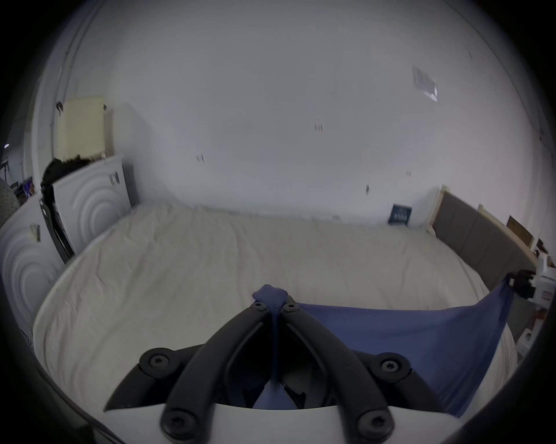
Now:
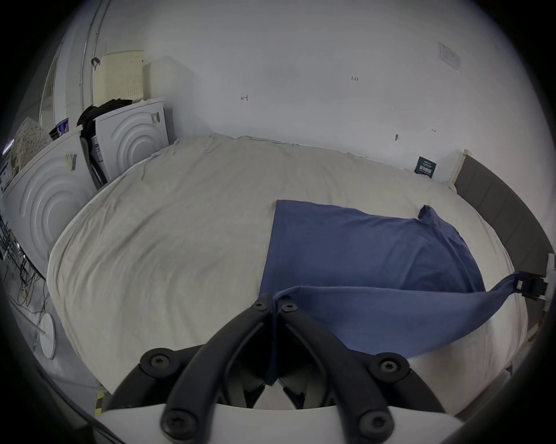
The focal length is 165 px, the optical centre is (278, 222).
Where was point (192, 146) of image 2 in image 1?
[147, 220]
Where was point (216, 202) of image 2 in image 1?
[158, 326]
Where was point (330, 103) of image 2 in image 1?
[291, 161]
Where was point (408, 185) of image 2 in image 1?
[379, 255]
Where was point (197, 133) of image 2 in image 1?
[157, 194]
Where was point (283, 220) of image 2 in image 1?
hidden
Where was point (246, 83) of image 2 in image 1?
[200, 142]
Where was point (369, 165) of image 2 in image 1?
[334, 234]
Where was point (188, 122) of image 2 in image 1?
[148, 181]
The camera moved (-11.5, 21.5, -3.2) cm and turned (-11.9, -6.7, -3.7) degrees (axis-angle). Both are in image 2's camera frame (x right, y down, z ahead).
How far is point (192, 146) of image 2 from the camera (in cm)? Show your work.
Same point in image 1: (147, 220)
Lens distortion: too large to triangulate
Depth ≈ 75.2 cm
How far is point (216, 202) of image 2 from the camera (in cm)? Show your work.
Same point in image 1: (158, 326)
Lens distortion: too large to triangulate
Depth ≈ 38.3 cm
